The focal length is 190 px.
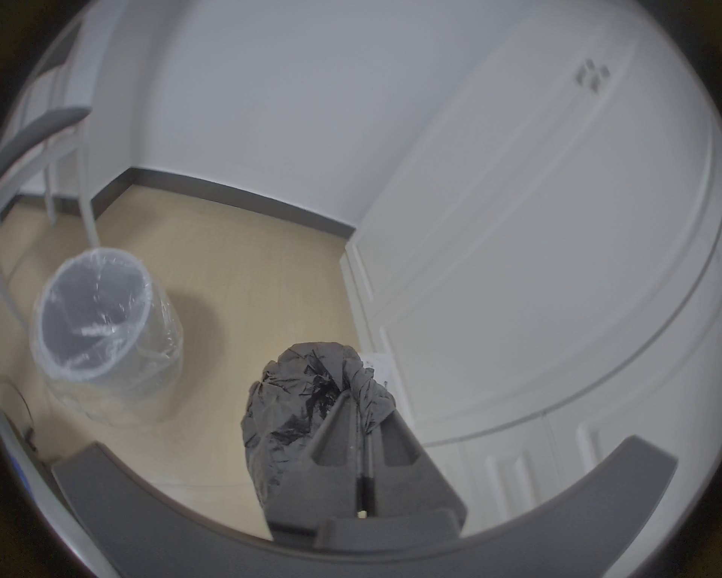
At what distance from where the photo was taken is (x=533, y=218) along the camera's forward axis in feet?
0.941

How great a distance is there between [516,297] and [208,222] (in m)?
1.001

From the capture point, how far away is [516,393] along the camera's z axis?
26.7 centimetres

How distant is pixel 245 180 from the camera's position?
0.688 metres

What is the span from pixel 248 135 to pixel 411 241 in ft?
2.390

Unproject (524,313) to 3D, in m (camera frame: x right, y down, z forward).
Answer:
(0.297, 0.041, 0.290)

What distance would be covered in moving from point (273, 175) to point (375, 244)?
0.539 meters

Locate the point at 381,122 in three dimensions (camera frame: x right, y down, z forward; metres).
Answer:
(0.082, -0.688, 0.647)

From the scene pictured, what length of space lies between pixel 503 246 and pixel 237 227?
90.3 centimetres

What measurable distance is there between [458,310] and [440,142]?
0.517m

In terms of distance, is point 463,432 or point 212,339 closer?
point 463,432

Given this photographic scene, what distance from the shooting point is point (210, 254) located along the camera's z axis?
22.12 inches

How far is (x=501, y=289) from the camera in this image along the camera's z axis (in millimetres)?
331

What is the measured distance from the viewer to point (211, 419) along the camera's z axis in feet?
1.025

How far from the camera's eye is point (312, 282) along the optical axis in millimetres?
770

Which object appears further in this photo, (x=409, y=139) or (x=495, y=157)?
(x=409, y=139)

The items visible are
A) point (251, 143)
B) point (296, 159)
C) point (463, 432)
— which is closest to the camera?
point (463, 432)

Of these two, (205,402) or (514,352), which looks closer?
(514,352)

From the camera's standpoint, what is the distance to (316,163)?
2.396 ft

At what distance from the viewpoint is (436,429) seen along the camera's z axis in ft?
1.235

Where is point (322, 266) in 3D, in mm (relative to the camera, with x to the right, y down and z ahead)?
(-175, -105, 864)

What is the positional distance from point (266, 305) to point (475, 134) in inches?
31.37

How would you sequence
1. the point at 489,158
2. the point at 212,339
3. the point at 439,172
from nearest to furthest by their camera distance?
1. the point at 489,158
2. the point at 212,339
3. the point at 439,172
